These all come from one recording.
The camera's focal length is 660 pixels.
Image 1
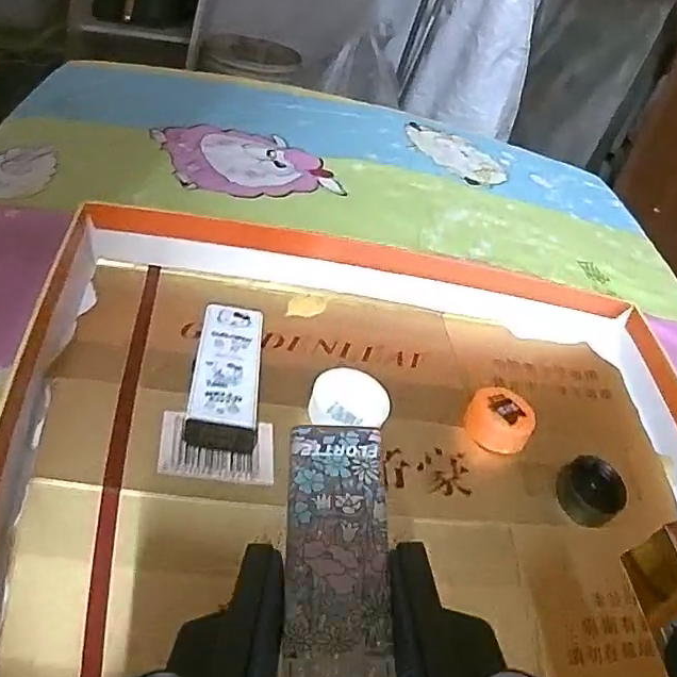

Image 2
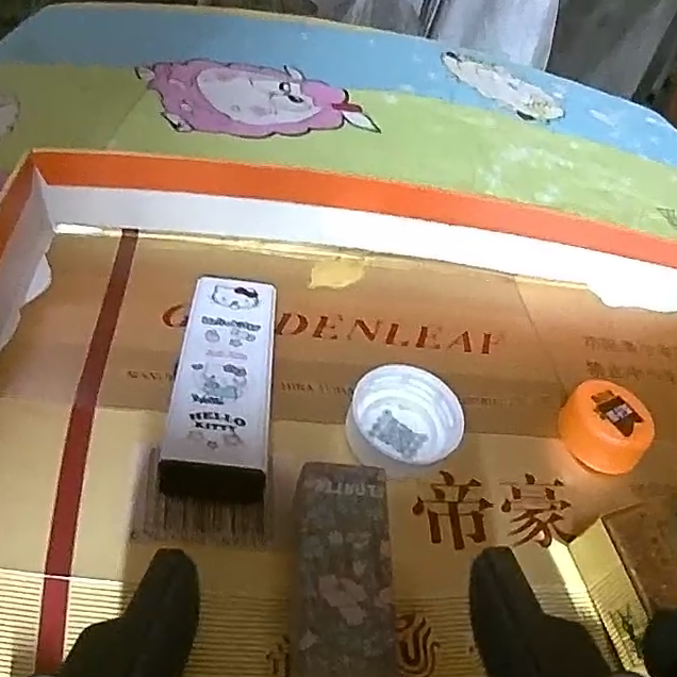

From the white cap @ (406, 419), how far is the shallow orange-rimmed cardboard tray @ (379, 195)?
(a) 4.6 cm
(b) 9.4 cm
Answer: b
